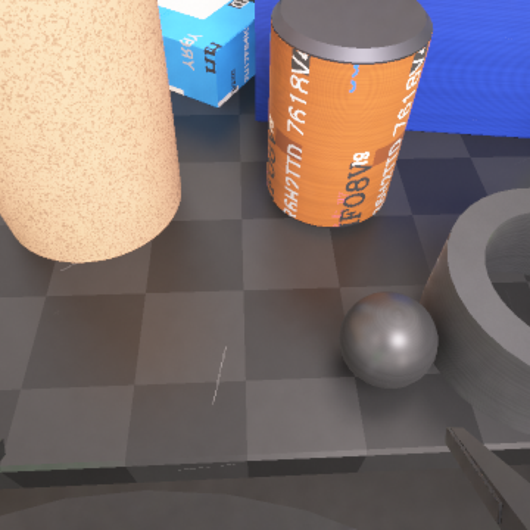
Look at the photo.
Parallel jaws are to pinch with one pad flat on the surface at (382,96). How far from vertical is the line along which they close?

~90 degrees

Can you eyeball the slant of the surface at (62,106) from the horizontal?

~89 degrees

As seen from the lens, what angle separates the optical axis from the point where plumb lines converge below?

~38 degrees

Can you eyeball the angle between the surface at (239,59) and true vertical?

~0 degrees

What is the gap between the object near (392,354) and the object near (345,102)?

~0.06 metres

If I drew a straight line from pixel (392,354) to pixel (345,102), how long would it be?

~0.11 metres

